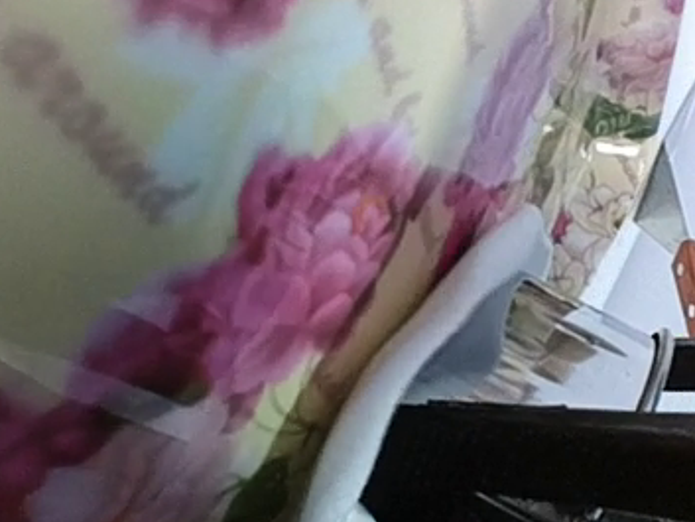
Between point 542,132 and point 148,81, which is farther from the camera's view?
point 542,132

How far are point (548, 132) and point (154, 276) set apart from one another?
0.096 meters

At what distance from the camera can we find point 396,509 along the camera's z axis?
94 millimetres

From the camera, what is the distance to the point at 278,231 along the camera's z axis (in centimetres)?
5.5

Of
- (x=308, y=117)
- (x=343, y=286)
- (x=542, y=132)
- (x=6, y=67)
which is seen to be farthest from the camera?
(x=542, y=132)

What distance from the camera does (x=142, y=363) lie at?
48 millimetres

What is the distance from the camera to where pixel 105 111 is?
0.035 m

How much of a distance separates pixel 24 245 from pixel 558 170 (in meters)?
0.129

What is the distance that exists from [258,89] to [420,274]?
0.051 m

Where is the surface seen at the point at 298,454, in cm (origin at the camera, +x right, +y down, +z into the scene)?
(-0.6, 2.5, 8.4)

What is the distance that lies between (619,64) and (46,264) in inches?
5.35

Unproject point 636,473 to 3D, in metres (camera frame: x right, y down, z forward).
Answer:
(0.036, 0.026, 0.075)

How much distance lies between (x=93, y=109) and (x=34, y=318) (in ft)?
0.043

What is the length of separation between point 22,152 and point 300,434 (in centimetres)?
5.8

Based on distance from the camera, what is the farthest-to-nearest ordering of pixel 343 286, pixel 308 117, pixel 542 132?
pixel 542 132
pixel 343 286
pixel 308 117

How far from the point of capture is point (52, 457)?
44mm

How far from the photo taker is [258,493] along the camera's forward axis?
80mm

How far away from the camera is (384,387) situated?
0.086 metres

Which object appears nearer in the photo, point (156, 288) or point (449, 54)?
point (156, 288)

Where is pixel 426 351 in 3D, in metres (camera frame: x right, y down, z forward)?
(0.011, 0.012, 0.090)

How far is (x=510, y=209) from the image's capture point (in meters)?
0.118

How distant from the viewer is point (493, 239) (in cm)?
10.3

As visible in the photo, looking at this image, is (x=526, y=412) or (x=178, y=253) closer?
(x=178, y=253)
